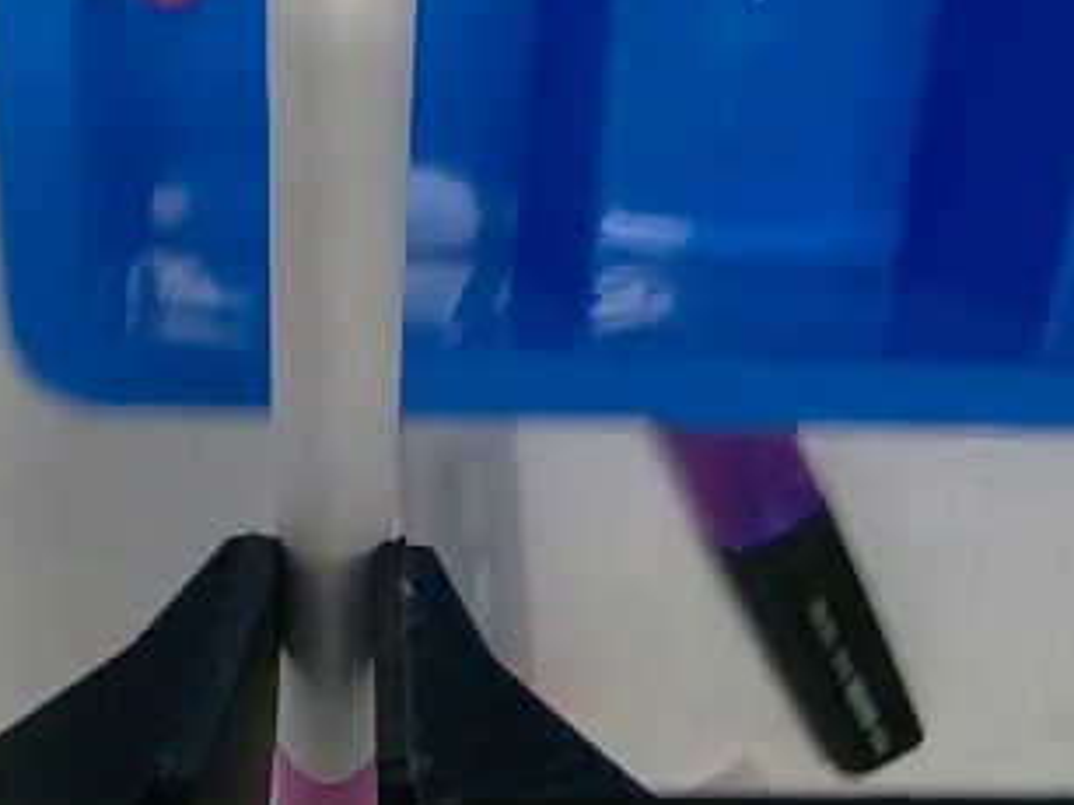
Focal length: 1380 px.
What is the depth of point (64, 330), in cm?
19.8
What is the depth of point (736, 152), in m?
0.28
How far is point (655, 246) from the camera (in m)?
0.28
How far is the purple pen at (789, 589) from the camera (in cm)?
30.2
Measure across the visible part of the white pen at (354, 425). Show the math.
True size ≈ 1.3 cm
Opposite edges: (275, 423), (397, 427)
Size in the image = √((397 - 275)² + (427 - 423)²) = 122 px
